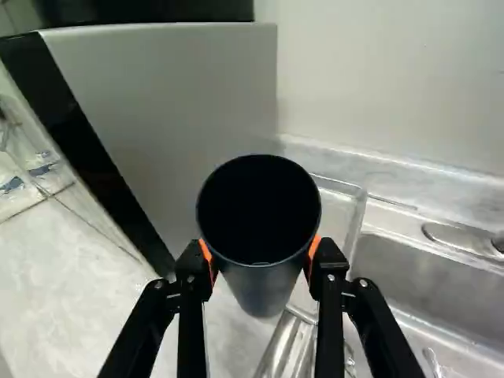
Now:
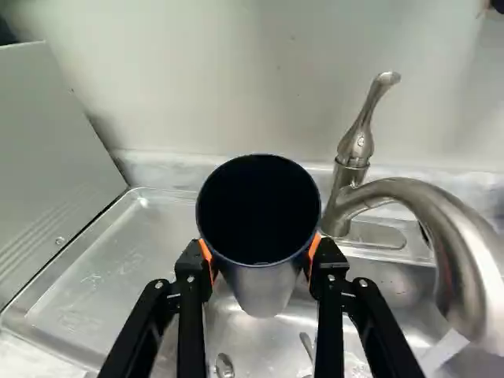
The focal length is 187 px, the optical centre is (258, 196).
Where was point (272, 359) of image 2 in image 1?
hidden
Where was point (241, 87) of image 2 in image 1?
[443, 87]
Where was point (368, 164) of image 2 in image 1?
out of view
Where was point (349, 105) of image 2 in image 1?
out of view
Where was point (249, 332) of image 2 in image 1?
hidden
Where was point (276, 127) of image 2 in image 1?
[462, 132]
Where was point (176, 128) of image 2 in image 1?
[342, 119]
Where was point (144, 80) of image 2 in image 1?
[335, 70]
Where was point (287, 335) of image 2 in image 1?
[410, 345]
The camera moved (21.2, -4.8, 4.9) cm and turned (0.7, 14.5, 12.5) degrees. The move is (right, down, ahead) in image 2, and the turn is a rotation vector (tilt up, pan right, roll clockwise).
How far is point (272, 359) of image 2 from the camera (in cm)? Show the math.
In image 1: hidden, so can't triangulate
Depth ≈ 37.7 cm
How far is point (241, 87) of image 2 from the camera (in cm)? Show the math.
In image 1: (443, 87)
Lens distortion: too large to triangulate
Depth ≈ 32.3 cm
